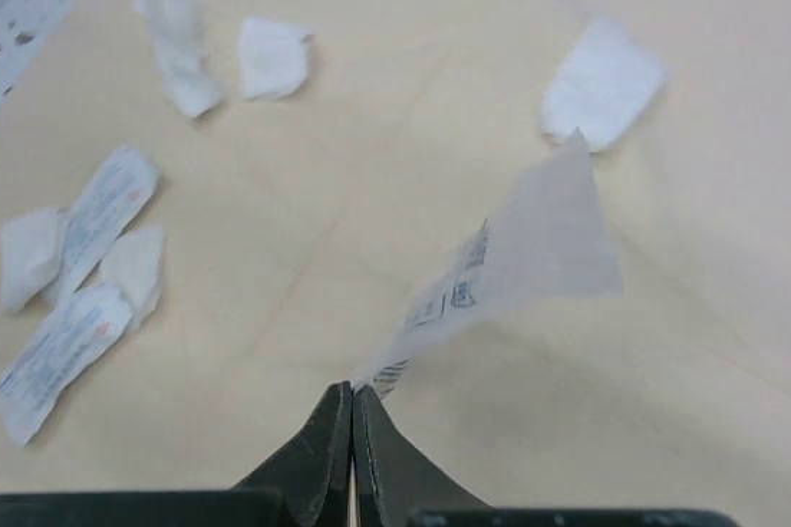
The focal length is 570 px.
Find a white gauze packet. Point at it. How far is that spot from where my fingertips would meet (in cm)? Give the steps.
Where the fingertips would meet: at (352, 398), depth ~ 14.9 cm
White gauze packet: at (85, 325), depth ~ 34.7 cm
Forward = object depth - fingertip depth = 34.7 - 14.9 = 19.8 cm
Right of the fingertips ~ -16.6 cm
Down from the fingertips ~ -2.1 cm
Distance = sqrt(forward**2 + right**2 + down**2) = sqrt(19.8**2 + (-16.6)**2 + (-2.1)**2) = 25.9 cm
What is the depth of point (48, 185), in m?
0.40
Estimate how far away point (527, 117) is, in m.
0.31
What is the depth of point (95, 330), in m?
0.34
